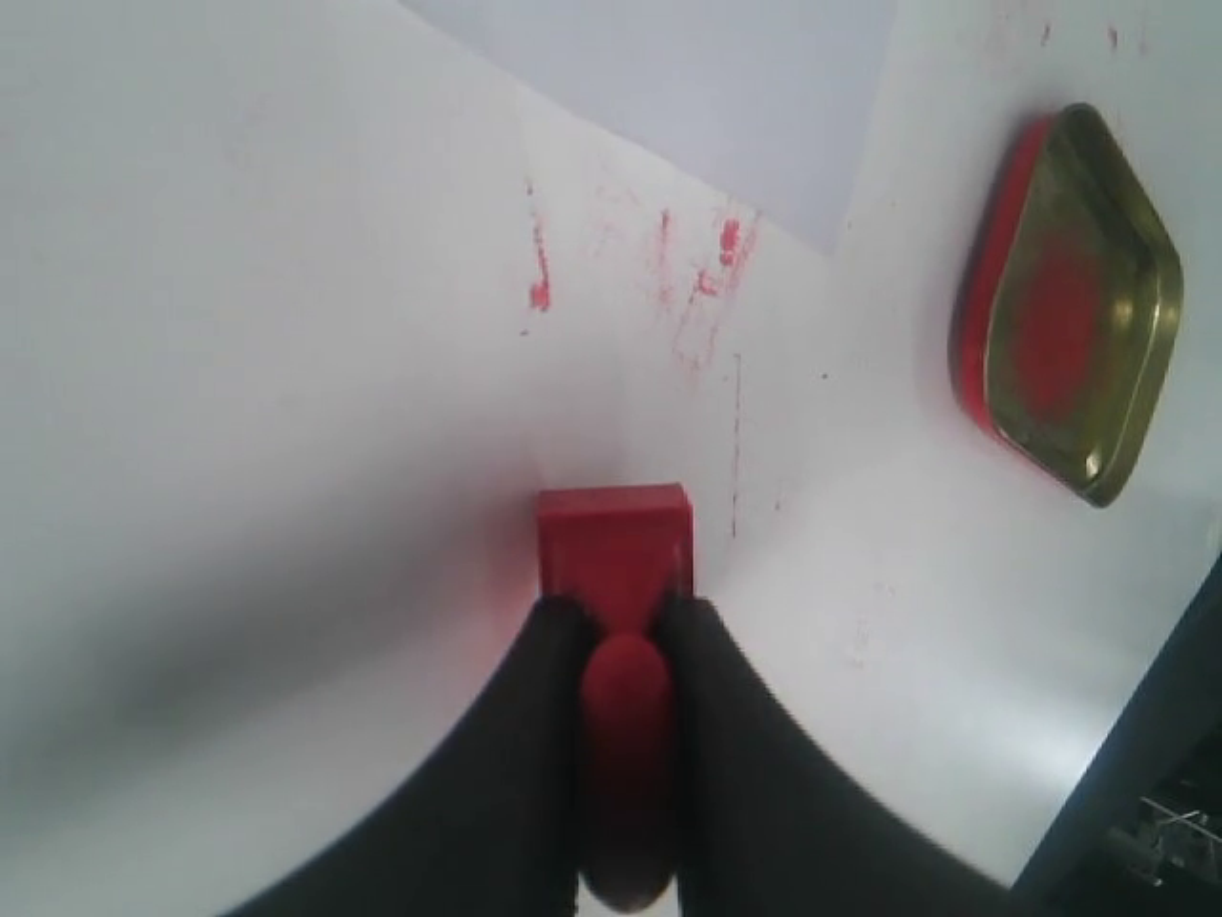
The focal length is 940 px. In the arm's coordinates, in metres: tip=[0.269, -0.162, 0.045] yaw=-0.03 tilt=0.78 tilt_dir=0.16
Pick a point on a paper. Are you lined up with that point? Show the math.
Paper: at (753, 94)
Going straight down, the gripper lands at: (496, 606)
Gap right in the picture ≈ 0.056 m
Gap up in the picture ≈ 0.075 m
Picture right, in the arm's axes = (cos(yaw), sin(yaw)) = (cos(-0.03), sin(-0.03)) = (1.000, -0.030)
Picture up, in the arm's axes = (-sin(yaw), cos(yaw)) = (0.030, 1.000)
Move = gap right × picture right + gap up × picture up = 0.056 × (1.000, -0.030) + 0.075 × (0.030, 1.000) = (0.058, 0.073) m
New position = tip + move = (0.269, -0.162) + (0.058, 0.073) = (0.327, -0.089) m
Distance to move = √(0.058² + 0.073²) = 0.093 m
Lined up (within 0.02 m)? 0.093 ≥ 0.02, so no
